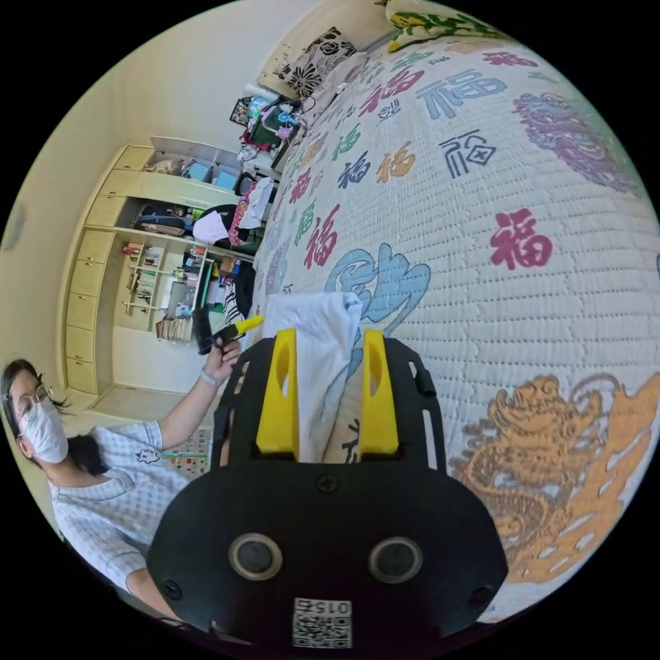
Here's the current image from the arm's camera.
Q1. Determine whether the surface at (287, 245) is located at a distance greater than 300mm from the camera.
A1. Yes.

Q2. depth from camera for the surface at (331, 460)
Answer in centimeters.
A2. ~20.3cm.

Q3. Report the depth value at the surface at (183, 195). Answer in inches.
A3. ~56.2in.

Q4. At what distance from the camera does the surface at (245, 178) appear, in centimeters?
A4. ~119.9cm.

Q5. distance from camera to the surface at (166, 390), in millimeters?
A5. ~2010mm.

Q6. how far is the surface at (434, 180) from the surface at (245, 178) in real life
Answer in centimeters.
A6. ~178.5cm.

